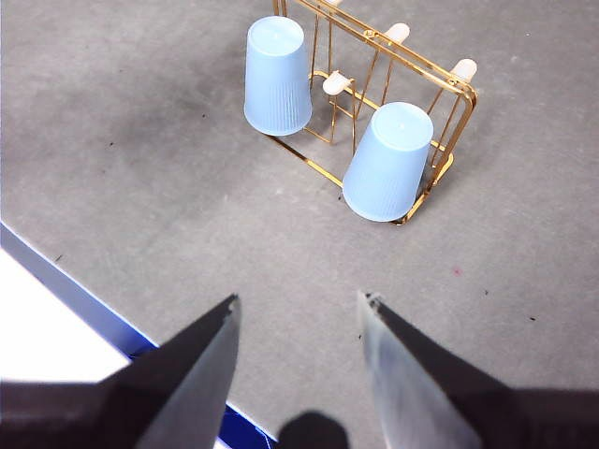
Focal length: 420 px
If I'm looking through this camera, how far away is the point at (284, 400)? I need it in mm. 418 mm
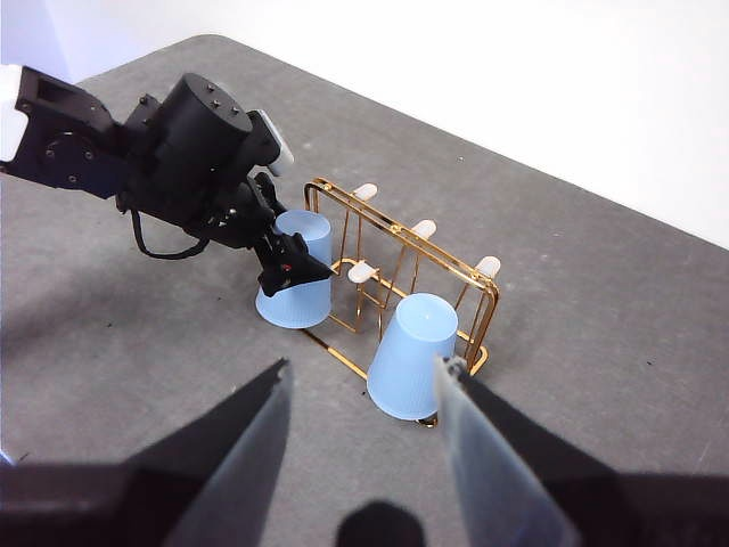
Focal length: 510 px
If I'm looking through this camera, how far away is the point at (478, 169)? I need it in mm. 843 mm
